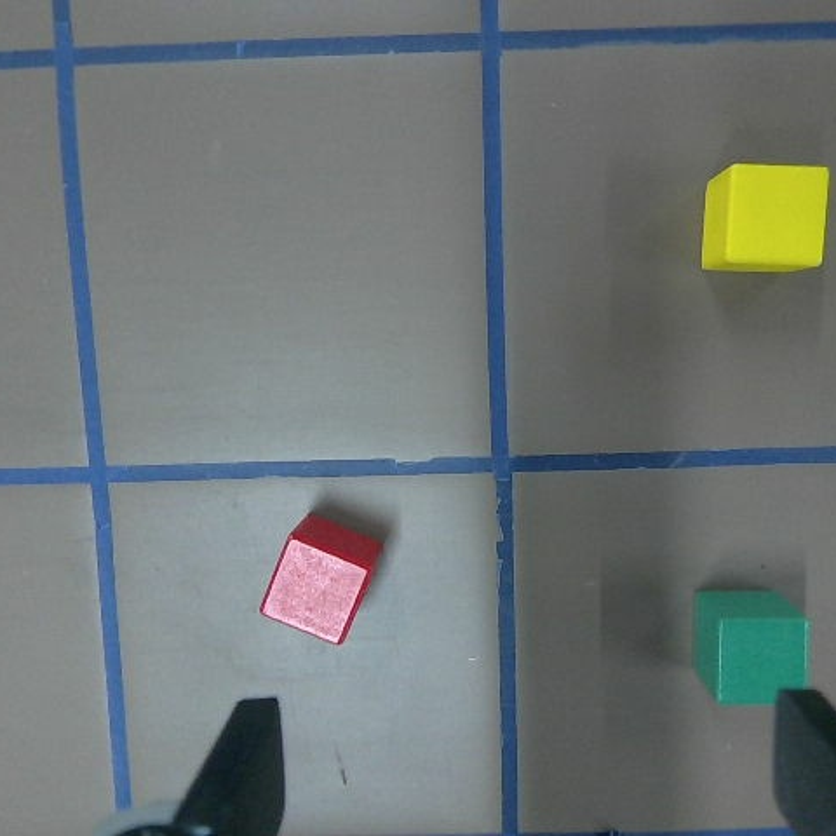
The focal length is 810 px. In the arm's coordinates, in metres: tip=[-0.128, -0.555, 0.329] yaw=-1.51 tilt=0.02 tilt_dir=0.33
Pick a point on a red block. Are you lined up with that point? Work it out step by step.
Red block: pixel (328, 561)
Spot straight below the gripper: (487, 469)
Offset right in the picture ≈ -0.088 m
Offset up in the picture ≈ -0.041 m
Picture right, in the arm's axes = (cos(yaw), sin(yaw)) = (cos(-1.51), sin(-1.51)) = (0.061, -0.998)
Picture up, in the arm's axes = (-sin(yaw), cos(yaw)) = (0.998, 0.061)
Move = offset right · picture right + offset up · picture up = -0.088 · (0.061, -0.998) + (-0.041) · (0.998, 0.061) = (-0.046, 0.085) m
Goal = tip + move = (-0.128, -0.555) + (-0.046, 0.085) = (-0.174, -0.470) m
Length of the move = √((-0.046)² + 0.085²) = 0.097 m
Lined up (within 0.02 m)? 0.097 ≥ 0.02, so no
